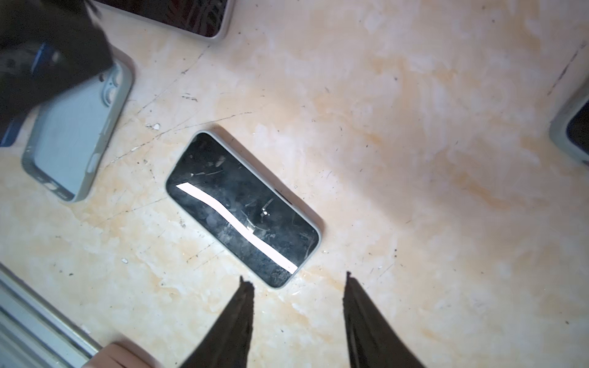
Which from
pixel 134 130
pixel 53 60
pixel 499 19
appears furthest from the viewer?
pixel 134 130

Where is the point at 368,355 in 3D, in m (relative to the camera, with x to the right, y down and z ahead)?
(0.023, 0.054, 0.067)

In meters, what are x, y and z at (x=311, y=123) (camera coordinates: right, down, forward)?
(0.012, -0.047, 0.186)

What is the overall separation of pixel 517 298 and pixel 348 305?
19.7 centimetres

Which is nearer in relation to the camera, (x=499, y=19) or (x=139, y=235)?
(x=499, y=19)

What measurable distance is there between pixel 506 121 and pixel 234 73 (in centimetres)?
23.5

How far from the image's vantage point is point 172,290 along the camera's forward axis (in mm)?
221

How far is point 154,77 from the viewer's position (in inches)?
7.85

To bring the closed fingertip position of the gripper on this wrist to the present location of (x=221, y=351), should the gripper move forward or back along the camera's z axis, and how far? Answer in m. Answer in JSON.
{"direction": "back", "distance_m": 0.035}

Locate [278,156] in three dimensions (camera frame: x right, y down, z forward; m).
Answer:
(-0.019, -0.020, 0.194)

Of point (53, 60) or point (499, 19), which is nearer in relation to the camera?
point (53, 60)

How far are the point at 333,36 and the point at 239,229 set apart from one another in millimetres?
182

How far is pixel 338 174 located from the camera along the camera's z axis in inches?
7.41

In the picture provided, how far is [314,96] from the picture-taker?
0.183 meters

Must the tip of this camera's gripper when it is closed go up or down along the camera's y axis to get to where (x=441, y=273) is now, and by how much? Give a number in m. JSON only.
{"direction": "down", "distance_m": 0.029}

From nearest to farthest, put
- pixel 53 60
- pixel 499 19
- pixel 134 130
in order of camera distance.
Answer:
pixel 53 60 → pixel 499 19 → pixel 134 130

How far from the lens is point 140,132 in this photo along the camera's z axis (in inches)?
8.13

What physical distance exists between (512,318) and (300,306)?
0.190m

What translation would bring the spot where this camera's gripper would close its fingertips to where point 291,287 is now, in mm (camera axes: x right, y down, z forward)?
(-6, 51, 112)

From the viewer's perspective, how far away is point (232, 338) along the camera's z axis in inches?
2.64

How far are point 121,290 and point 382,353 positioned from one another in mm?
288

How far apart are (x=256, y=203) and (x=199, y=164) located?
63mm

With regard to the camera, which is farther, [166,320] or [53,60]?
[166,320]

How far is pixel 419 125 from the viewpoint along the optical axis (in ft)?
0.576

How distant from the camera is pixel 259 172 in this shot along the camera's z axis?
0.649ft

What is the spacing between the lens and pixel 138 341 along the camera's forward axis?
233 mm

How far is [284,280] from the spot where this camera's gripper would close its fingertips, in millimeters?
110
